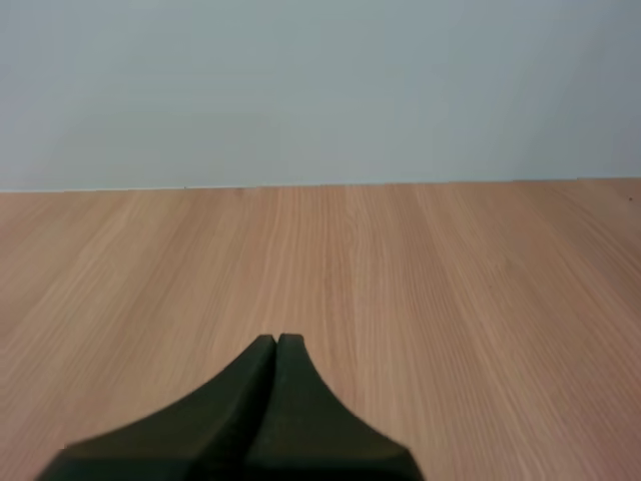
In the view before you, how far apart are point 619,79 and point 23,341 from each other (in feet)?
1.985

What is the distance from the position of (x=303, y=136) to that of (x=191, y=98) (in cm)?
13.0

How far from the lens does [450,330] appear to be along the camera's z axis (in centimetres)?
28.9

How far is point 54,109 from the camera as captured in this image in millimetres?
432

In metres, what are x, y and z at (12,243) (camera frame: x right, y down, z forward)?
(-0.320, -0.002, 0.396)

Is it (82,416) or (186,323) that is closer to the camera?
(82,416)

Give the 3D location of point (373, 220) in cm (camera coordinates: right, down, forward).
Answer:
(5.3, -2.5, 41.6)

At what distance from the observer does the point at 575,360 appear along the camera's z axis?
264 mm

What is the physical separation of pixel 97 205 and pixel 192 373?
11.62 inches

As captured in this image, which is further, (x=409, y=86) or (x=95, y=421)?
(x=409, y=86)

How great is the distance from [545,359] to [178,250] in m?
0.325

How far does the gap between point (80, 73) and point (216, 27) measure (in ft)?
0.521

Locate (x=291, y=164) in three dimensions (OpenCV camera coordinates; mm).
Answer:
(-38, -96, 471)

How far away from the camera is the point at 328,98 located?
0.423m

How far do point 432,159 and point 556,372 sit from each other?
0.927 ft

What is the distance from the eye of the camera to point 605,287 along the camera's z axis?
32.3 centimetres

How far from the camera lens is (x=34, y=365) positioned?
270mm

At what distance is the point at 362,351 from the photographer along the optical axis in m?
0.275

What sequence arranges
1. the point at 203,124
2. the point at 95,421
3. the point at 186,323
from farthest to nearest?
the point at 203,124, the point at 186,323, the point at 95,421

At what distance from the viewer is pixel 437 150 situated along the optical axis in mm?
459

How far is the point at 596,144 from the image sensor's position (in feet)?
1.490

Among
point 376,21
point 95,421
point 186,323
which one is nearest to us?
point 95,421

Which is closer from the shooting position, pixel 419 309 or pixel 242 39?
pixel 419 309
